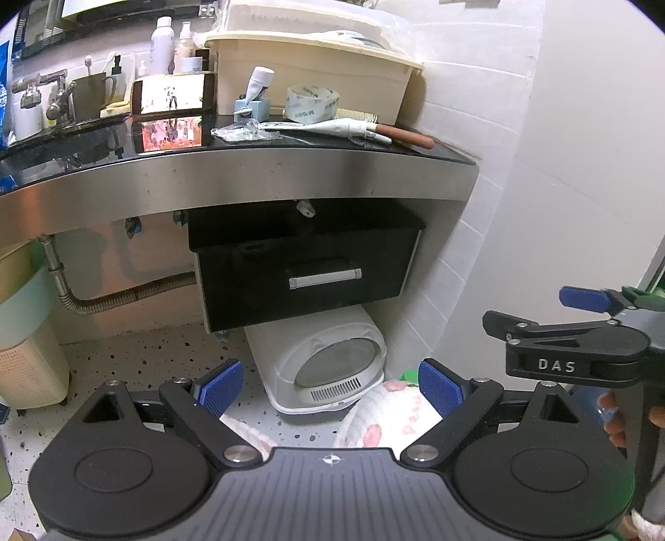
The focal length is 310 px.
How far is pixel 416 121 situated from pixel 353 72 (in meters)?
0.196

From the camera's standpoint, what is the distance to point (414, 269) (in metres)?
0.706

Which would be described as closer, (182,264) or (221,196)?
(221,196)

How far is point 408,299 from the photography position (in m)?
0.744

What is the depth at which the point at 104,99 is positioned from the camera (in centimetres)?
48.5

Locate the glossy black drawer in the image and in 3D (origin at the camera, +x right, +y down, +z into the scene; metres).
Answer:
(304,271), at (-0.052, -0.031, 0.548)

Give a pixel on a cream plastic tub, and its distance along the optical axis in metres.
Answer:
(316, 72), 0.461 metres

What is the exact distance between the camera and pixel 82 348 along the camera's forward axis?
87.1 centimetres

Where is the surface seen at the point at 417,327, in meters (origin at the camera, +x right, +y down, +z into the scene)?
(0.203, 0.094, 0.731)

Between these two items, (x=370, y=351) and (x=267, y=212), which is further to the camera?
(x=370, y=351)

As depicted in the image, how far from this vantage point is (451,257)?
0.594m

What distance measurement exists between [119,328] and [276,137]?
99.5 cm

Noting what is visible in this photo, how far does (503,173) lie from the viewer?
1.442ft

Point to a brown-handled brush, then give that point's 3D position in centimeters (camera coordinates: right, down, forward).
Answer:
(401, 135), at (10.9, -24.4, 44.2)

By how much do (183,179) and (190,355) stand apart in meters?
0.822

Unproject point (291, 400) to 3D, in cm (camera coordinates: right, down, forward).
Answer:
(-10.6, 28.4, 75.2)

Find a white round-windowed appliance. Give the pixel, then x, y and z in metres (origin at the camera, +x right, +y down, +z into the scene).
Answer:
(324, 366), at (-0.022, 0.191, 0.750)

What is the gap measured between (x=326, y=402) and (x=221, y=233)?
52.4 centimetres

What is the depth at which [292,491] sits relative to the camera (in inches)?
1.94

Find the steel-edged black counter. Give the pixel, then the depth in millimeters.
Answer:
(232, 174), 332 millimeters

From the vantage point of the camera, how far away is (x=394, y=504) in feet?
0.150

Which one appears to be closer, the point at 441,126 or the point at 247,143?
the point at 247,143
